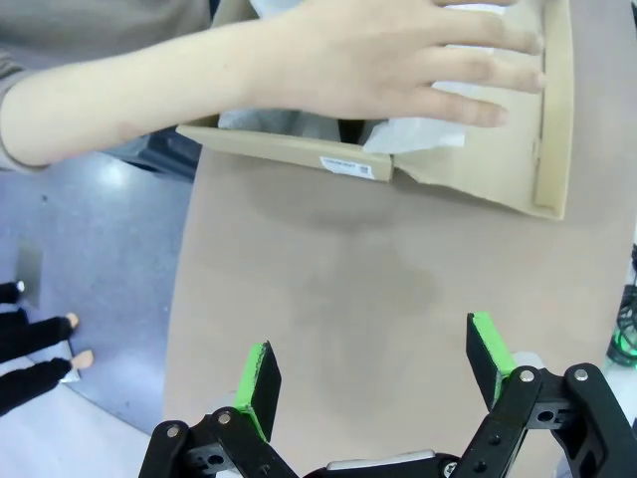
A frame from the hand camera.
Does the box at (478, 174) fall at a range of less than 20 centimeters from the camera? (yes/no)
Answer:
no
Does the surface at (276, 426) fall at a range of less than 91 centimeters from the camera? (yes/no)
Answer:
yes
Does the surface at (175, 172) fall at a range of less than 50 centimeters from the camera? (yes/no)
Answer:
no
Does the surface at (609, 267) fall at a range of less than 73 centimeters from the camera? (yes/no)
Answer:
yes
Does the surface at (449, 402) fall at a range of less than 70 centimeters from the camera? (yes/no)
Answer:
yes
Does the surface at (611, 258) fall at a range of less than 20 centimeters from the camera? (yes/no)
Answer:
no
